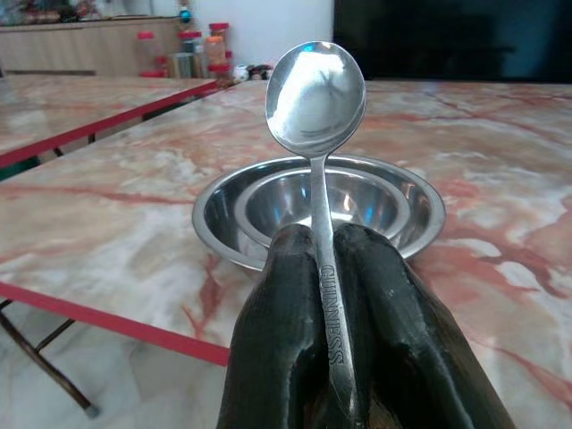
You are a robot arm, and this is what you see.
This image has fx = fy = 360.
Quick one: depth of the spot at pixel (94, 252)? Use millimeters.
Looks like 306 mm.

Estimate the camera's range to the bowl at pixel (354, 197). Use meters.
About 0.297 m from the camera.

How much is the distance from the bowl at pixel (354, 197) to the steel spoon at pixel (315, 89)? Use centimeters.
Just about 16.7 cm.

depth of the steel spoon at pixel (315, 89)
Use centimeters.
Looks like 13.9 cm.

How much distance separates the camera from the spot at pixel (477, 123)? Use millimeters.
583 mm from the camera.

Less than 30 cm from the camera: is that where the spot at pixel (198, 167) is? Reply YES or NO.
NO

